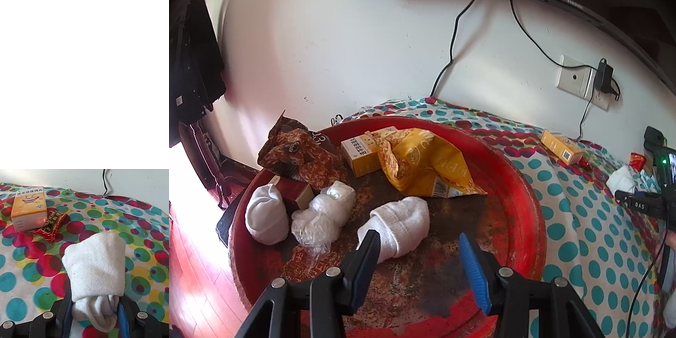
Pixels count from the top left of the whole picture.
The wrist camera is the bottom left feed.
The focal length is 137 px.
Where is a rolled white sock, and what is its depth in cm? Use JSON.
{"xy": [95, 268], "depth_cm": 9.5}
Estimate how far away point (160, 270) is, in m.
0.16
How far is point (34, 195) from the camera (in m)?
0.19
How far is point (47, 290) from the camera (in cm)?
12.7
